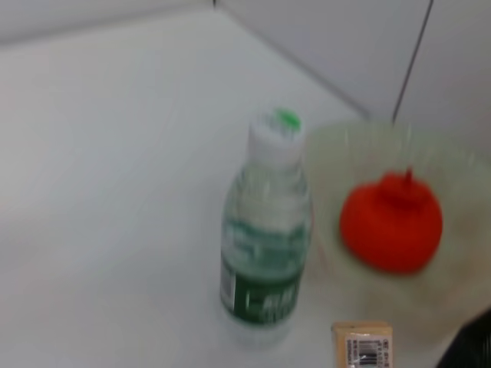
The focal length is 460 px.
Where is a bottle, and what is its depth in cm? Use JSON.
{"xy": [266, 222], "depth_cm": 27.5}
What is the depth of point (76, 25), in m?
0.70
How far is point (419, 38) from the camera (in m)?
0.48
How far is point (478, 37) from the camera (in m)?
0.43
